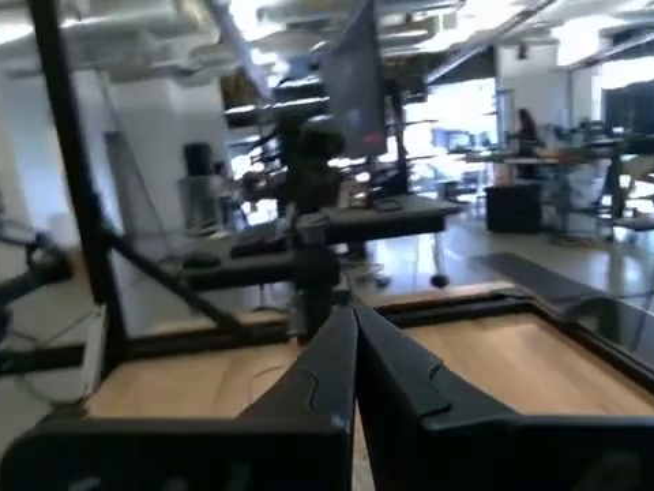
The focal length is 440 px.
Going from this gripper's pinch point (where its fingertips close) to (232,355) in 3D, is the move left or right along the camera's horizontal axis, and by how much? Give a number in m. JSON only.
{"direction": "left", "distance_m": 0.166}

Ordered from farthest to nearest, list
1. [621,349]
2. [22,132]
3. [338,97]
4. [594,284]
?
[22,132]
[594,284]
[338,97]
[621,349]

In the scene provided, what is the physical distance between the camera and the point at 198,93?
4.874m

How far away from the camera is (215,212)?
16.510 ft

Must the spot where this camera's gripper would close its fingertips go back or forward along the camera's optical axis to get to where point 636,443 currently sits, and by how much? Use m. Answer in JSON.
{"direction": "back", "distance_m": 0.074}

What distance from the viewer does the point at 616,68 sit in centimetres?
493.6

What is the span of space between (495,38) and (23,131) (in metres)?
5.189

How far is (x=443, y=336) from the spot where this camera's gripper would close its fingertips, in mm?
647

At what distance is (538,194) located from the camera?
480.3 centimetres

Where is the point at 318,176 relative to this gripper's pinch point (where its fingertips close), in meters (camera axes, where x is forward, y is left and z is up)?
(0.472, 0.019, 0.109)

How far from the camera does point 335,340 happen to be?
0.085 metres

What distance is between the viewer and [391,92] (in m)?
1.344

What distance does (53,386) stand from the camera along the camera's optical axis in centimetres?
68.5

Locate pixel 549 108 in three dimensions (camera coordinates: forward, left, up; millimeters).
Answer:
(5118, -2553, 1568)

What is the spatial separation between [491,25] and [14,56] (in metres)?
5.015

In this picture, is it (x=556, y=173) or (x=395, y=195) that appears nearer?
(x=395, y=195)

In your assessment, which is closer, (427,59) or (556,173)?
(556,173)

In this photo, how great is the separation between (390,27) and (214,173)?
2604 millimetres

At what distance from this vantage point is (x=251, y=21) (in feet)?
14.772

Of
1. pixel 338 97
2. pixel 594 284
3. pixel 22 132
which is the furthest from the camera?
pixel 22 132

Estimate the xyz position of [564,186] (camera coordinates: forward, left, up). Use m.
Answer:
(4.593, -2.445, 0.608)

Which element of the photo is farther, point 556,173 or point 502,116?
point 502,116

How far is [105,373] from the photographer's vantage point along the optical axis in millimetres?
708

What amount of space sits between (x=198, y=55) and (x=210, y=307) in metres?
4.743

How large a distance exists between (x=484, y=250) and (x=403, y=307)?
3887mm

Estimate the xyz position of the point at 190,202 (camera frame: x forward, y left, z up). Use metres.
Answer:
(4.969, 1.551, 0.484)

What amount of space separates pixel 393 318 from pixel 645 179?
4410 millimetres
